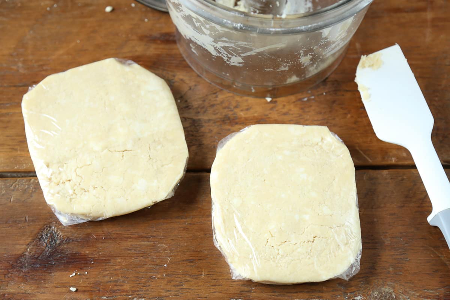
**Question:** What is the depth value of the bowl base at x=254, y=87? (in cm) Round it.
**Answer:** 56 cm

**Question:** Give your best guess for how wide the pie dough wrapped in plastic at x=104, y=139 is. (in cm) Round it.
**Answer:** 14 cm

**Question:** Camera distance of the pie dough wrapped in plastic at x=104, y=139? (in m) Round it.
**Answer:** 0.52 m

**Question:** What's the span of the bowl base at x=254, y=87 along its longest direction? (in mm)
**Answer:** 130 mm

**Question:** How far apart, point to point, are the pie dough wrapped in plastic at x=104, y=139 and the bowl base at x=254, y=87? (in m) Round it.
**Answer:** 0.15 m

